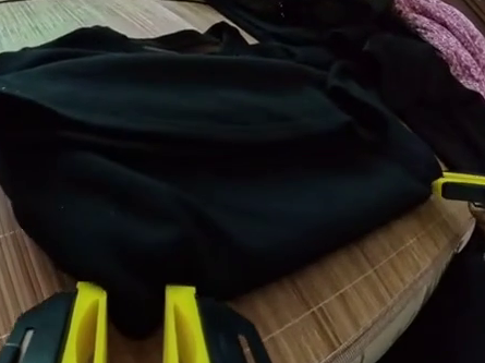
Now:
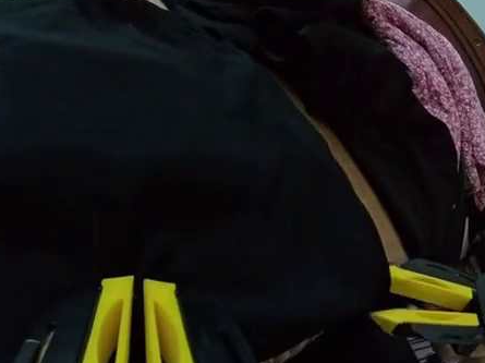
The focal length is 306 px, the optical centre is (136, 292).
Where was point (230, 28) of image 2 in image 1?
[308, 53]
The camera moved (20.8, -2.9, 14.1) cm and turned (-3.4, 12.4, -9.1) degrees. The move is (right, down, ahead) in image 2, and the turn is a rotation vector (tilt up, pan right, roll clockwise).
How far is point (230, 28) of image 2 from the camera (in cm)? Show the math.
Match in image 1: (308, 53)
Lens distortion: too large to triangulate
Estimated depth ≈ 48.0 cm
